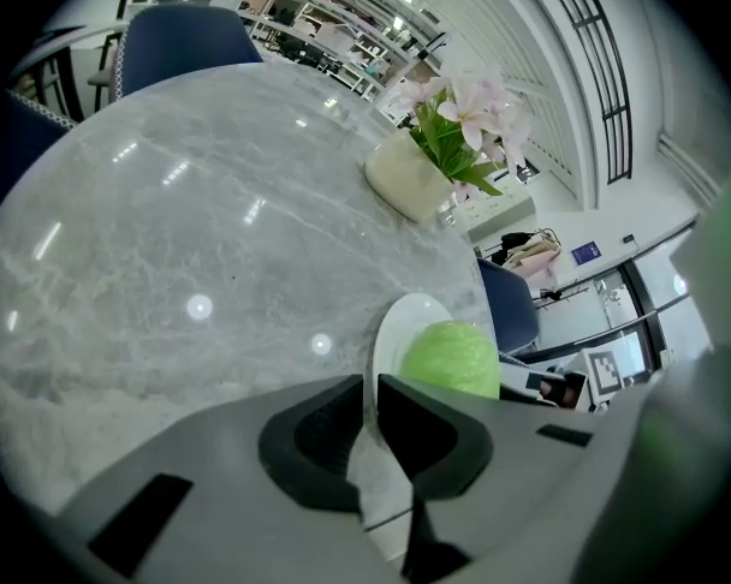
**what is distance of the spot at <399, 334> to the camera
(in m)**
Roughly 0.149 m.

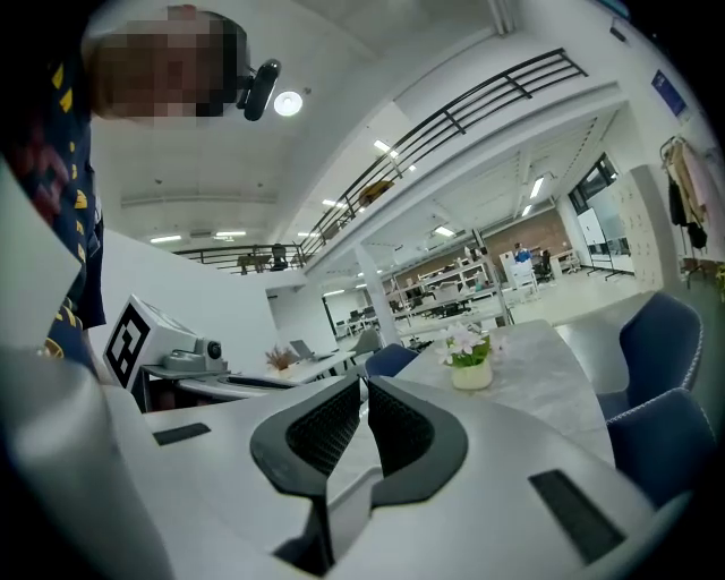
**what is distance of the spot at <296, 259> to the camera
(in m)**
Roughly 5.426 m.

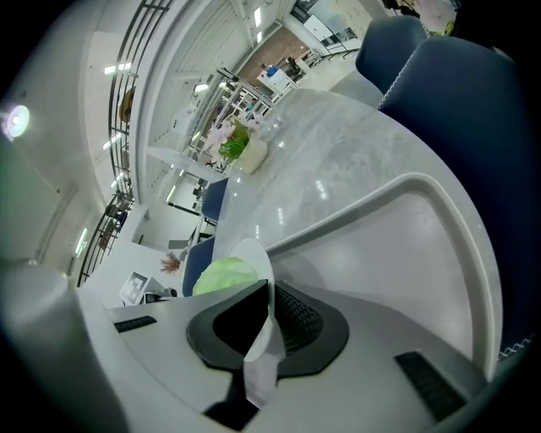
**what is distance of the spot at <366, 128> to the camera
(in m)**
Roughly 0.150 m.

